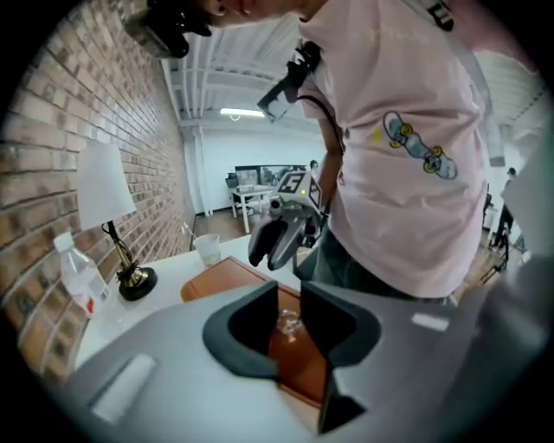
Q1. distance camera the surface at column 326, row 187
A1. About 13.2 inches

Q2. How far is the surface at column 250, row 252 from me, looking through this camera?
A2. About 9.1 inches

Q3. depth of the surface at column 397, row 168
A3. About 5.7 inches

